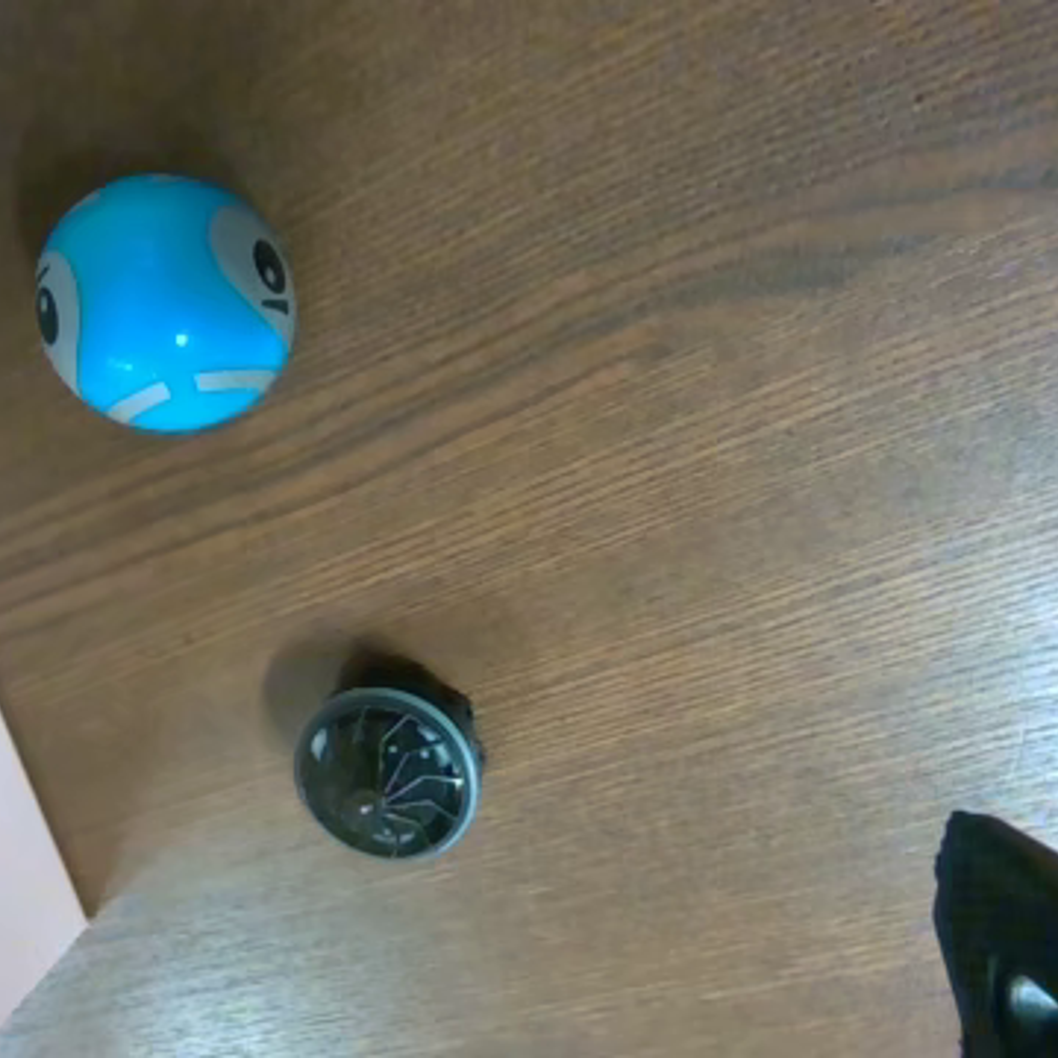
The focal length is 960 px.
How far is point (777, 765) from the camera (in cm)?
26.0
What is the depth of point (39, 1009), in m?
0.344
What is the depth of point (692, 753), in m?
0.265
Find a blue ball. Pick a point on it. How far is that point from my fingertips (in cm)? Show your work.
Where the fingertips would meet: at (424, 876), depth ~ 9.5 cm
Blue ball: at (163, 268), depth ~ 20.6 cm
Forward = object depth - fingertip depth = 20.6 - 9.5 = 11.1 cm
Right of the fingertips ~ -5.7 cm
Down from the fingertips ~ -9.0 cm
Total distance = sqrt(forward**2 + right**2 + down**2) = sqrt(11.1**2 + (-5.7)**2 + (-9.0)**2) = 15.4 cm
